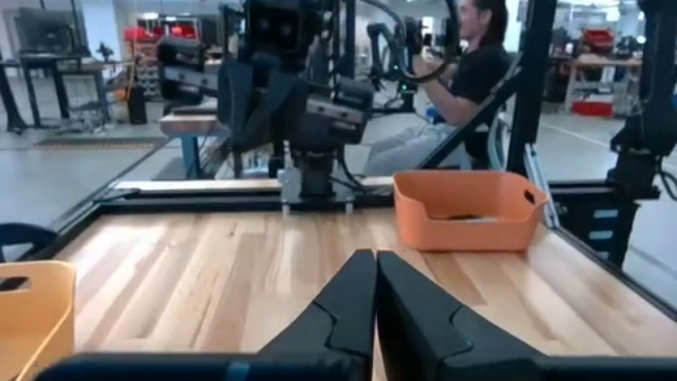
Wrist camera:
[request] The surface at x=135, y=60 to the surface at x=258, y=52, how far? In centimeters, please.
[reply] 461.9 centimeters.
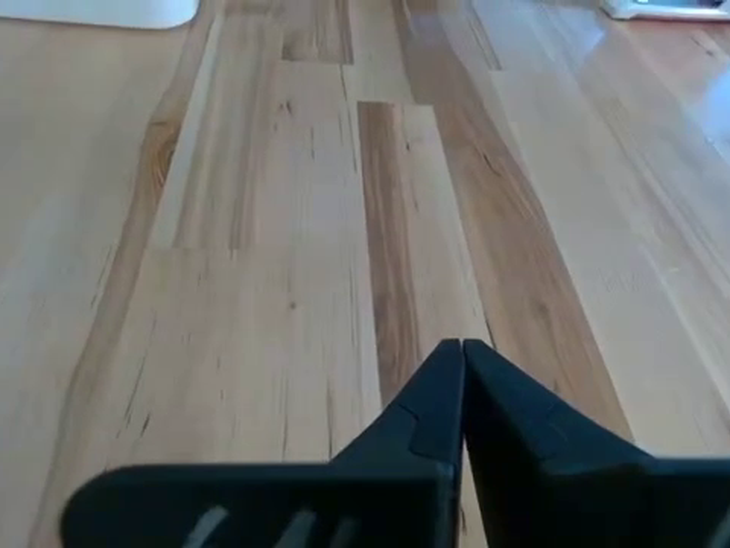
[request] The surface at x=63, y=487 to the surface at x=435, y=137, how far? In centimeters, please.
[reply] 21.9 centimeters.
